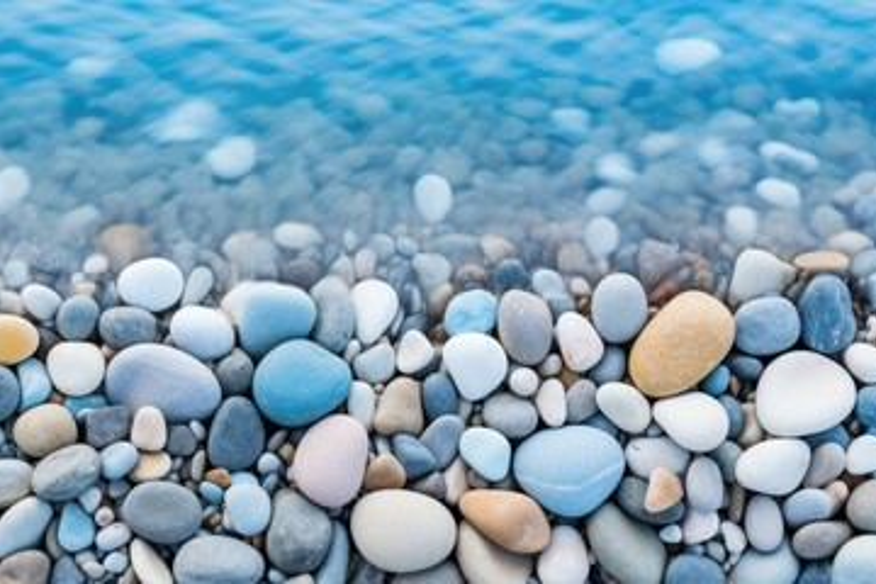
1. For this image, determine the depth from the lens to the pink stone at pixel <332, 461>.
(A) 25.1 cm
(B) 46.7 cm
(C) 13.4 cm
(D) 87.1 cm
D
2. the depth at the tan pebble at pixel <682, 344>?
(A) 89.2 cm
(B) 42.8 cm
A
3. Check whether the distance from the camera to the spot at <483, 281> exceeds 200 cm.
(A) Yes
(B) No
B
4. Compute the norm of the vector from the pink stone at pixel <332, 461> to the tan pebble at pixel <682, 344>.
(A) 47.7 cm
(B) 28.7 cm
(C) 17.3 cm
C
